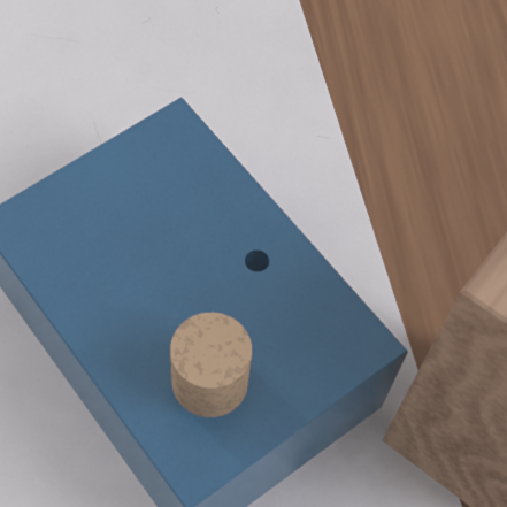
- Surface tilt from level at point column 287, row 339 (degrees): 0°
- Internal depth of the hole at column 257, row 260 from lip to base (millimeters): 8 millimetres
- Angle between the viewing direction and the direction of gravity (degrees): 28°
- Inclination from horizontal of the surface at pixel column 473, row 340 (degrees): 90°
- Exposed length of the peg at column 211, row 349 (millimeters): 22 millimetres
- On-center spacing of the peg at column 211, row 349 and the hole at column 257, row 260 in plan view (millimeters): 40 millimetres
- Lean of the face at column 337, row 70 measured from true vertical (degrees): 90°
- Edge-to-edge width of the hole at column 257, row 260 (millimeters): 7 millimetres
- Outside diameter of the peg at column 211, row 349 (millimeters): 21 millimetres
